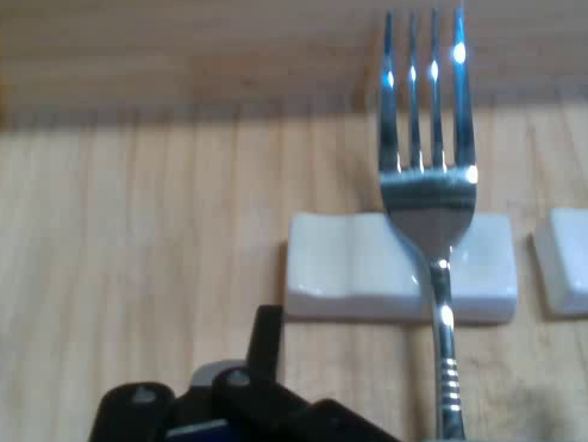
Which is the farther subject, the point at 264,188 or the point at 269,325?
the point at 264,188

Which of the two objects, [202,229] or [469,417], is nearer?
[469,417]

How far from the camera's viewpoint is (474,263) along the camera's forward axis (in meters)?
0.231

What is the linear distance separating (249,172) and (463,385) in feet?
0.363

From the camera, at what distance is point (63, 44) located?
0.856 ft

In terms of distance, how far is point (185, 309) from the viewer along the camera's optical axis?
0.247 metres

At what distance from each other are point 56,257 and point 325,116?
4.54 inches

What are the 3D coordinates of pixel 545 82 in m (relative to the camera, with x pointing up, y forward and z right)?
(0.055, 0.285, 0.100)

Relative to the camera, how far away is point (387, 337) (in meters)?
0.238

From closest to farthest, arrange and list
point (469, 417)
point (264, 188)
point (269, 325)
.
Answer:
point (269, 325) → point (469, 417) → point (264, 188)

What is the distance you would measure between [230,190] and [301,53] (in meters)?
0.058

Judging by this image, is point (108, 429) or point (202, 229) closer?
point (108, 429)

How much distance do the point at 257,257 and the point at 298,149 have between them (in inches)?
1.96

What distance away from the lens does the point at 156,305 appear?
0.249m

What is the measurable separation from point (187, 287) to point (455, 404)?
0.322 ft

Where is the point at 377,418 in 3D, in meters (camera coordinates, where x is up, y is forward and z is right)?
(-0.061, 0.224, 0.026)

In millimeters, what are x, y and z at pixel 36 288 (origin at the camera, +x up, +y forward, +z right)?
(-24, 255, -90)

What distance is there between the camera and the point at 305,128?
28.5cm

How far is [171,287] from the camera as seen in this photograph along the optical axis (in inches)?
9.92

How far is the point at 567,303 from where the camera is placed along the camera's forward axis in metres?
0.232

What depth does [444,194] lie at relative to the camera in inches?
9.33

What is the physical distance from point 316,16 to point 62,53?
93 mm

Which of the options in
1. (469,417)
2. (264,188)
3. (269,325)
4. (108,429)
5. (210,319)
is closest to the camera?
(108,429)
